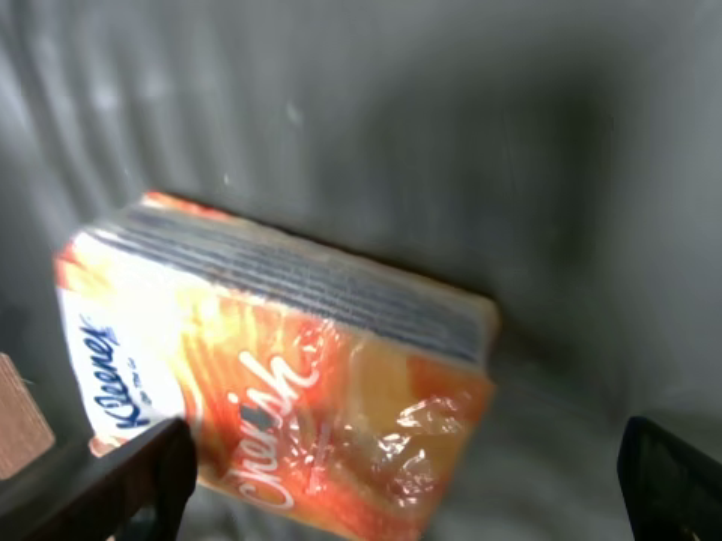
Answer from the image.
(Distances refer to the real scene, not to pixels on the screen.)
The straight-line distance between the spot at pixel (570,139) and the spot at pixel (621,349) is 42 mm.
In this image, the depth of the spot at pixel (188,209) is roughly 104 mm.
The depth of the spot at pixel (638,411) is 94 mm.
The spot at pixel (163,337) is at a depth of 88 mm.
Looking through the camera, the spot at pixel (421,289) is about 93 mm away.
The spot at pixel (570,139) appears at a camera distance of 80 mm.
